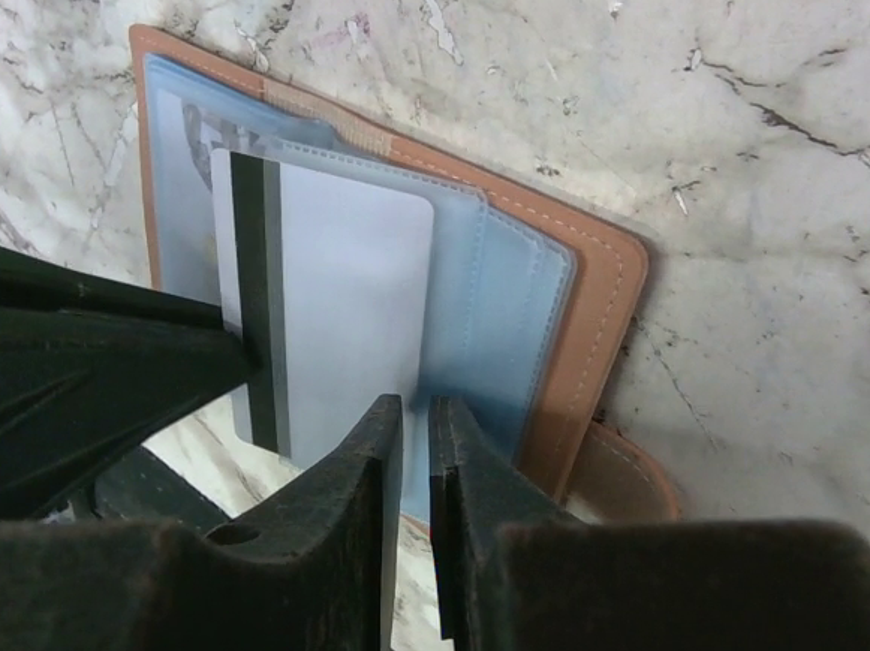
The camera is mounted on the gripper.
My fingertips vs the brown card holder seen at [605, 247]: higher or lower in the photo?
lower
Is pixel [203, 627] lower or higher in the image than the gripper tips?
lower
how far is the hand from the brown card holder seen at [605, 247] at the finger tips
5.8cm
